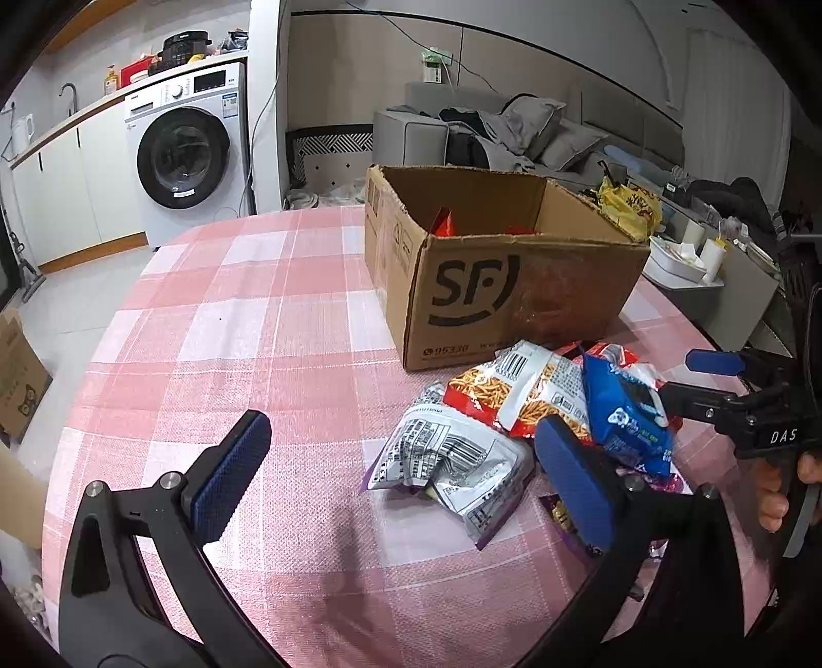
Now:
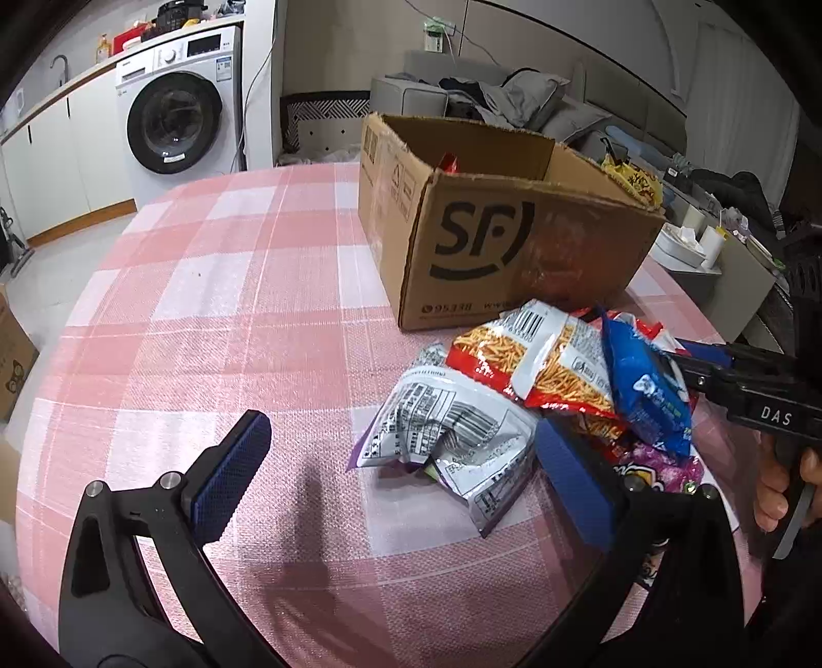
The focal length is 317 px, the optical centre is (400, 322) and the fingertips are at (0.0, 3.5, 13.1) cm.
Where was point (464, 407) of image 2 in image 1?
[457, 438]
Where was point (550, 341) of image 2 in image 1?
[532, 380]
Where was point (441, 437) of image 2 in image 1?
[438, 464]
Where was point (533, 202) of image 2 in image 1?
[518, 254]
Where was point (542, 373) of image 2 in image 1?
[525, 408]
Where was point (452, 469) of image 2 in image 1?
[449, 490]
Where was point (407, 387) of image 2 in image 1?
[409, 423]
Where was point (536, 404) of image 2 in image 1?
[520, 434]
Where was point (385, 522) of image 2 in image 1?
[392, 537]
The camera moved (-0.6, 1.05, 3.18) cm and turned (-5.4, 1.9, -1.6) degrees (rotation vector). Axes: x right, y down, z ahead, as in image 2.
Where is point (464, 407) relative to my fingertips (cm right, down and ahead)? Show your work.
Same point in image 1: (457, 438)
Lens distortion: too large to triangulate
Depth by eye: about 16.0 cm
Right of the camera: about 3.3 cm
Down from the camera: about 4.5 cm
Offset = (right, down, depth) - fingertips = (3.3, 4.5, 16.0) - (0.0, 3.5, 13.1) = (3.3, 1.0, 2.9) cm
Would closing now pinch that exact spot? no
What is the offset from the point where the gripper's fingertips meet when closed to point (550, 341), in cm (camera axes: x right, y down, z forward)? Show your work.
Same point in image 1: (532, 380)
Lens distortion: small
Corrected for the turn = (532, 380) rotated by (5.4, -1.9, 1.6) degrees = (517, 352)
Disparity in x = 517 - 550 = -33 px
Pixels from centre = 517 - 400 = 117 px
Depth = (focal length * move right - pixels from centre * move ahead) / disparity = (317 * (-0.6) - 117 * 3.18) / (-33) = (-190.2 - 372.06) / (-33) = -562.26 / (-33) = 17.0 cm
Right of the camera: about 8.7 cm
Down from the camera: about 1.2 cm
Offset = (right, down, depth) - fingertips = (8.7, 1.2, 17.0) - (0.0, 3.5, 13.1) = (8.7, -2.3, 3.9) cm
Would closing now pinch that exact spot? no
